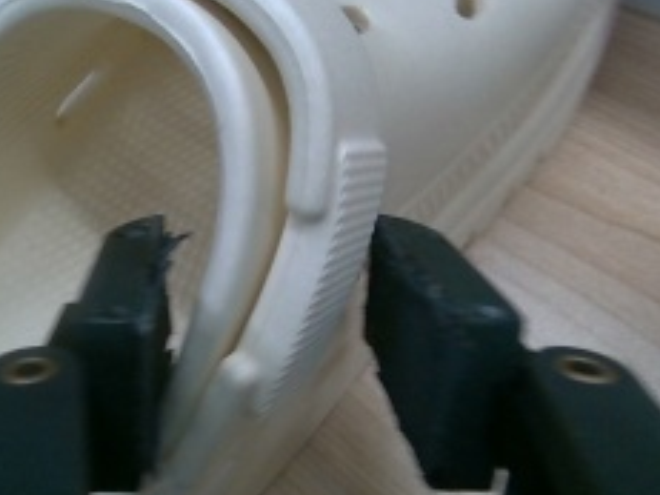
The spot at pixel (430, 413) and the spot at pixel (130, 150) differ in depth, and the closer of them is the spot at pixel (430, 413).
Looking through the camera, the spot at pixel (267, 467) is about 0.14 m away.
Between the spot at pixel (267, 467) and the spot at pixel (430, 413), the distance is 0.07 m.
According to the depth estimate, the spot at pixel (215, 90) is 0.09 m from the camera.
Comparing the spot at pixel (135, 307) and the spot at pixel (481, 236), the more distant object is the spot at pixel (481, 236).
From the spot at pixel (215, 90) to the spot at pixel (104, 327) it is 0.04 m.
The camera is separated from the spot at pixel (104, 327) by 0.07 m.
